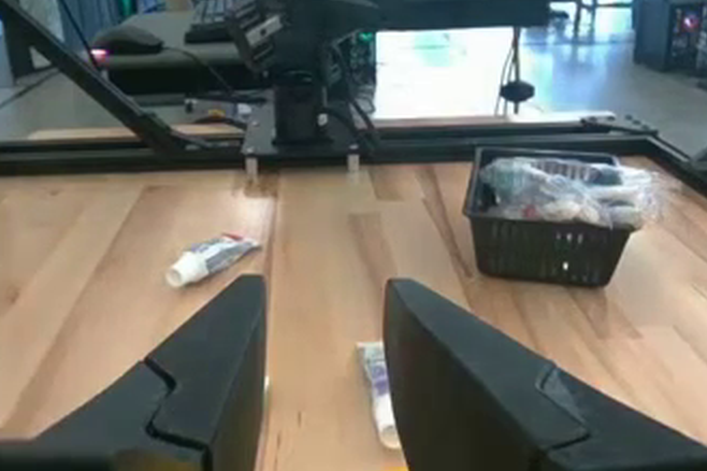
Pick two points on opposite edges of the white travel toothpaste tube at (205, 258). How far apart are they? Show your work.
Actual size ≈ 7.3 cm
Edges: (165, 279), (246, 238)
Apparent size = √((246 - 165)² + (279 - 238)²) = 91 px
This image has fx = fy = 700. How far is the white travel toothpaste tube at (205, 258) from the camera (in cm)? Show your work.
Depth = focal length × actual size / apparent size = 700 × 7.3 / 91 = 56.2 cm
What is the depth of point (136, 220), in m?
0.633
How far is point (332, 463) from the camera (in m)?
0.337
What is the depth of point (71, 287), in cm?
51.8
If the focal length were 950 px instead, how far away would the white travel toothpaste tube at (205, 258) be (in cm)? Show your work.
Depth = focal length × actual size / apparent size = 950 × 7.3 / 91 = 76.2 cm
